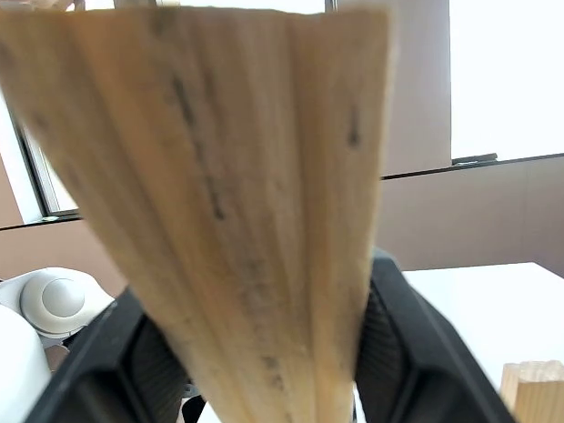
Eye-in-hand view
[request] depth from camera for the spot at pixel (535,297)
[reply] ~60.0 centimetres
[request] From the camera's point of view, is the spot at pixel (180,354) or the spot at pixel (218,141) farther away?
[reply] the spot at pixel (180,354)
[request] How far does the camera sit from the spot at pixel (171,349)?
[reply] ~6.7 centimetres
[request] Has the spot at pixel (291,397) got more than 9.9 centimetres of space between it and the camera?
[reply] no
[request] In this picture, how far from the camera is the spot at pixel (311,323)?
[reply] ~6.0 centimetres
